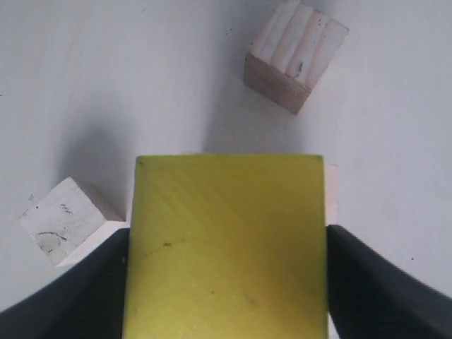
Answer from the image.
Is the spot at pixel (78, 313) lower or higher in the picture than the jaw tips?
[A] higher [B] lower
B
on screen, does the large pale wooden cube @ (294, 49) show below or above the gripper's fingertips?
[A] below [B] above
B
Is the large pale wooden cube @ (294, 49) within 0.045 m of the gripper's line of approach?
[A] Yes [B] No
B
